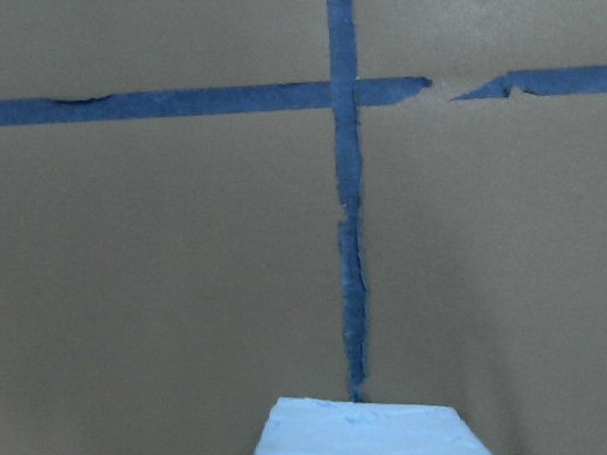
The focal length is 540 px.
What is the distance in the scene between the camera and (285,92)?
7.89 inches

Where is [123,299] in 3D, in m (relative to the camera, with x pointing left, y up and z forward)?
(0.065, -0.026, 0.195)

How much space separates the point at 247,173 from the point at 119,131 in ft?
0.17

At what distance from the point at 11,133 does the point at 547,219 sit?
201 millimetres

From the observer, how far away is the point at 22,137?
204 millimetres

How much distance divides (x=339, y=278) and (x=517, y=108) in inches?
3.53

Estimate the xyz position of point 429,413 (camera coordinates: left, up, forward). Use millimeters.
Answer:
(-41, -61, 172)

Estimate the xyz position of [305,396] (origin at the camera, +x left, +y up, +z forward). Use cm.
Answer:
(-0.1, -6.0, 18.8)

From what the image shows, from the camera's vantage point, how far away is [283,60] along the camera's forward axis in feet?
0.66

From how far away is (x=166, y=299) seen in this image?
0.638 feet

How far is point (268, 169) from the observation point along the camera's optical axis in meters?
0.20

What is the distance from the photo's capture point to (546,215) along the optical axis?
19.1 cm

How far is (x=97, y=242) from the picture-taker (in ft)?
0.65

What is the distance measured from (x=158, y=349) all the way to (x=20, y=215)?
0.236ft

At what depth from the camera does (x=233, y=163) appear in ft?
0.65

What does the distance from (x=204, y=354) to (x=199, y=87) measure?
9.9cm

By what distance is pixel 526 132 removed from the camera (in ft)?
0.64

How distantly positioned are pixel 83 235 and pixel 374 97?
0.12 m
